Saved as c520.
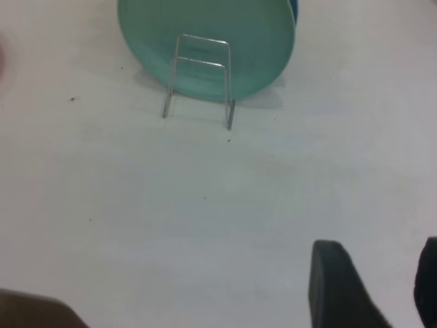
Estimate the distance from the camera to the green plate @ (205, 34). Looks like 49.5 centimeters.
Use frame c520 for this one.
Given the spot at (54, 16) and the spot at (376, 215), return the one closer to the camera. The nearer one is the spot at (376, 215).
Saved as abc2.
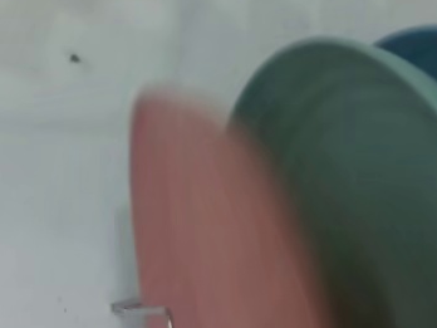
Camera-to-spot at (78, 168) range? 35.6 centimeters from the camera.
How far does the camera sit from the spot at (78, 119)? Maybe 36.3 centimeters.
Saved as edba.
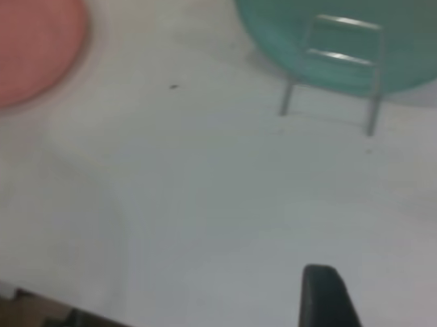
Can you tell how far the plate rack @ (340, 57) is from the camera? 47.7 centimeters, roughly.
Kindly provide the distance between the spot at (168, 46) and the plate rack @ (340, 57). Estimated: 18.5 centimeters.
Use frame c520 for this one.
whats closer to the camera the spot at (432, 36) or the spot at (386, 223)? That would be the spot at (386, 223).
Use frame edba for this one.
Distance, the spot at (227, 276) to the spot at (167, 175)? It's about 11.5 centimeters.
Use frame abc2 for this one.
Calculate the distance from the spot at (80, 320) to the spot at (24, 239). Somewhere around 4.4 centimeters.
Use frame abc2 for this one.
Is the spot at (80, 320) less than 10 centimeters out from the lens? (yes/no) no
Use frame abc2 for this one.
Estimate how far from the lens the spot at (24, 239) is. Roughly 33.9 centimeters.
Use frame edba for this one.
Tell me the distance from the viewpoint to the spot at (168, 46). 54.3 centimeters.
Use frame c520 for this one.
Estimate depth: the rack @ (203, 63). The rack @ (203, 63) sits about 52.2 centimeters away.
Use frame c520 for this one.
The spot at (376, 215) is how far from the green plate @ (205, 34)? Approximately 29.0 centimeters.
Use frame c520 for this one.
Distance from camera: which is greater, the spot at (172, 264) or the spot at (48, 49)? The spot at (48, 49) is the farther one.
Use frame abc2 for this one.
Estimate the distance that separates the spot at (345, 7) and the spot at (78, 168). Around 16.9 centimeters, point to point.
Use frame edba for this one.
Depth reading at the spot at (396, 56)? It's roughly 44.8 centimeters from the lens.
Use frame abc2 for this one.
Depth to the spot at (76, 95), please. 36.7 centimeters, roughly.
